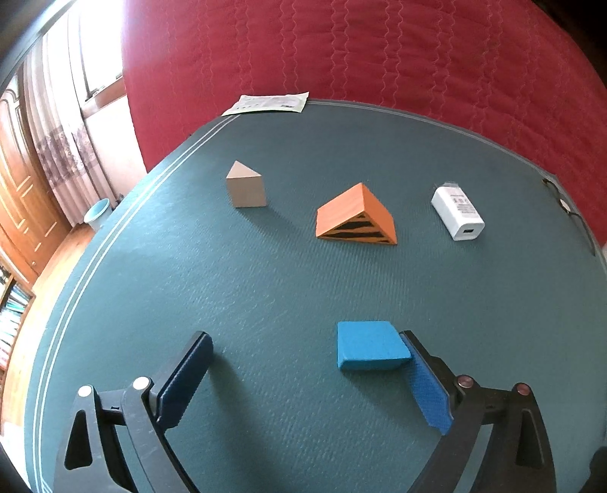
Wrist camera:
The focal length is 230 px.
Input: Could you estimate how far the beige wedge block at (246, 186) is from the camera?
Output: 6.4 inches
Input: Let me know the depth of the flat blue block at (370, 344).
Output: 3.9 inches
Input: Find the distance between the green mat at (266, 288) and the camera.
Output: 5.4 inches
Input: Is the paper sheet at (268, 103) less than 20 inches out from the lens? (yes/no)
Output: Yes
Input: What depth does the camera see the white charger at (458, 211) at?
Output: 5.7 inches
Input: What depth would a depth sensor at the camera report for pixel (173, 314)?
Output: 4.9 inches
